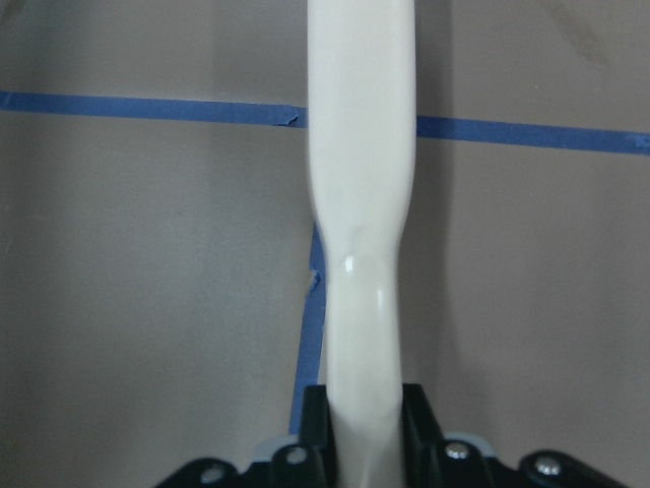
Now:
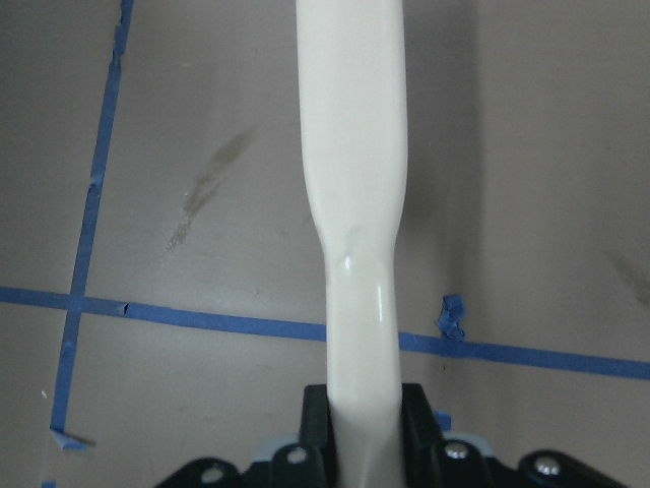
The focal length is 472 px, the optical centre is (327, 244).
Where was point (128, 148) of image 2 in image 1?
out of view
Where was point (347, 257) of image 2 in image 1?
moved
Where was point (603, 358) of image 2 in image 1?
[536, 132]
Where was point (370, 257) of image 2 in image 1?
moved
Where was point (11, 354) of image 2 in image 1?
out of view
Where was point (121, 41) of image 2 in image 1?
out of view
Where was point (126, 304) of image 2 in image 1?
out of view
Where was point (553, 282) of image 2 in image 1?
[473, 41]
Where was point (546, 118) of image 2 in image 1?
out of view
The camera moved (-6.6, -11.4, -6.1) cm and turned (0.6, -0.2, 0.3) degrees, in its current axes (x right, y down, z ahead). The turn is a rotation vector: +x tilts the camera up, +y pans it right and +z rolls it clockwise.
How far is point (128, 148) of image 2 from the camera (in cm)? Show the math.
In image 1: out of view, so can't triangulate
Depth: about 31.9 cm
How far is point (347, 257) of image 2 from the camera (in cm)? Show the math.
In image 1: it moved, so can't triangulate
Depth: about 16.1 cm
